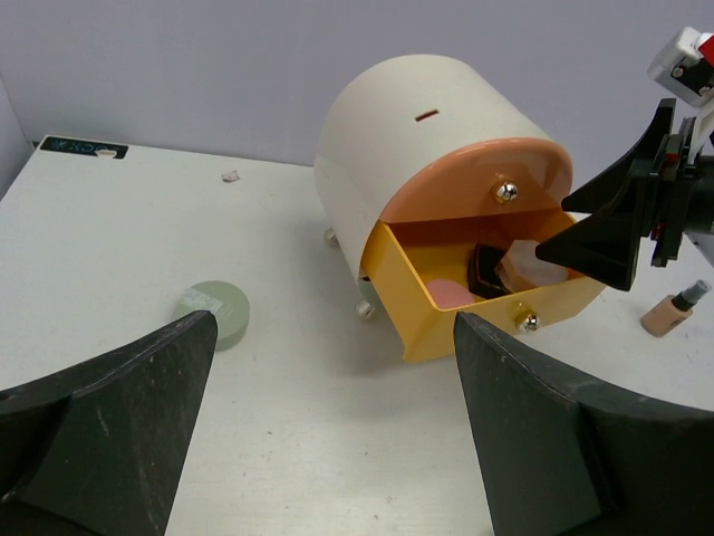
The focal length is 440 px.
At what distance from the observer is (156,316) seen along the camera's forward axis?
47.4 cm

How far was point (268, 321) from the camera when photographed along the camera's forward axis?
1.641 ft

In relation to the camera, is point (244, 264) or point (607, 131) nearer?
point (244, 264)

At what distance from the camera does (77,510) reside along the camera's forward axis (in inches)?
3.07

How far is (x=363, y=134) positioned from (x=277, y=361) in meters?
0.250

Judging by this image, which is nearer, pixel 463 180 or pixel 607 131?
pixel 463 180

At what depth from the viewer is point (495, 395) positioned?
10.8cm

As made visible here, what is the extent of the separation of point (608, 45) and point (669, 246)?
1.400 feet

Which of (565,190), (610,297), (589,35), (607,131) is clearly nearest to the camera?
(565,190)

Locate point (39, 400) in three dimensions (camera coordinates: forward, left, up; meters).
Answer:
(0.073, 0.052, -0.022)

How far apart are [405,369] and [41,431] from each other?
449mm

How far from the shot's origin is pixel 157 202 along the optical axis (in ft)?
1.927

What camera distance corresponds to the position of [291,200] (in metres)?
0.644

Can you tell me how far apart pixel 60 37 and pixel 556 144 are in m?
0.591

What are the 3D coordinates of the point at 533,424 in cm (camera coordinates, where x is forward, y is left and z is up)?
(8.6, -3.6, -3.0)

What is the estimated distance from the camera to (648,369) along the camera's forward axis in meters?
0.569

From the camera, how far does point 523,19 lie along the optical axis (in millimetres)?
566

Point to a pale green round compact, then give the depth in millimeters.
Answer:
[232,308], 467 millimeters
